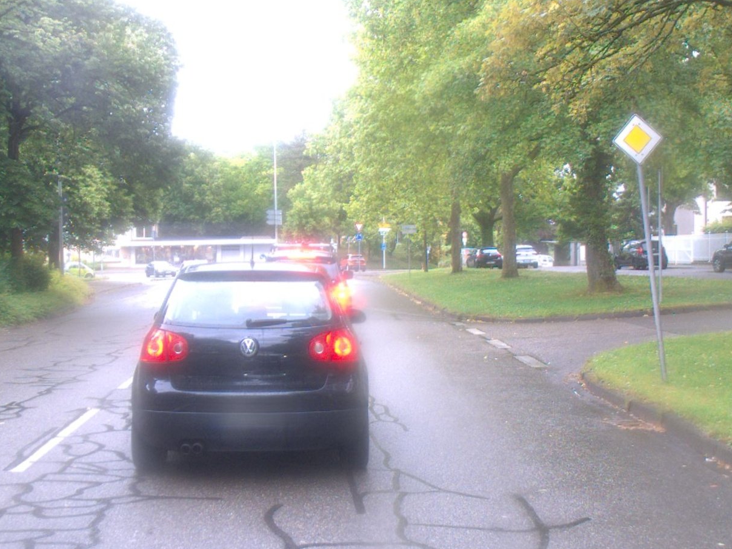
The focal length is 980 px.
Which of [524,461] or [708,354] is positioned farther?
[708,354]

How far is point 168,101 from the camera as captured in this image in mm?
32043

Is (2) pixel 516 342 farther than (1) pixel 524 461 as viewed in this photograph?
Yes

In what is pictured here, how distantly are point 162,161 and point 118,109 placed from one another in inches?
186

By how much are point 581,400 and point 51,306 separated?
20.5 meters

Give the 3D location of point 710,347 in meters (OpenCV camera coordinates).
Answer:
(4.83, 0.97, 13.94)

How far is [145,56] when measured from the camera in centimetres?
2809

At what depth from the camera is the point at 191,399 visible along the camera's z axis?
21.3 feet

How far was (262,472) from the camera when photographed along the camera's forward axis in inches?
253

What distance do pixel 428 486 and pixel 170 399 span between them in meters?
1.85

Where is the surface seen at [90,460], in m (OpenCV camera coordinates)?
(-2.14, 1.37, 7.53)

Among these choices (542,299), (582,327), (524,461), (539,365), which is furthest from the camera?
(542,299)

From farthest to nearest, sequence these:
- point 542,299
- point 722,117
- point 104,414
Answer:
1. point 542,299
2. point 722,117
3. point 104,414

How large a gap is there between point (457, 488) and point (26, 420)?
458cm

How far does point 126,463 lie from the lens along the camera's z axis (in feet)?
24.4

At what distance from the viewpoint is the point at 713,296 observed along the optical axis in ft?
75.7

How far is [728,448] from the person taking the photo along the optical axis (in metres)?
7.94

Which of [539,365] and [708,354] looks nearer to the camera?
[708,354]

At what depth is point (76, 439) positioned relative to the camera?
842 cm

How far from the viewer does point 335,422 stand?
655 centimetres

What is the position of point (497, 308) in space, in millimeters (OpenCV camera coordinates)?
(3348, 818, 25229)

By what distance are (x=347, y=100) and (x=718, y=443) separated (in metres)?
35.3

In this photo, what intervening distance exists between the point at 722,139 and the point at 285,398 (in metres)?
17.9
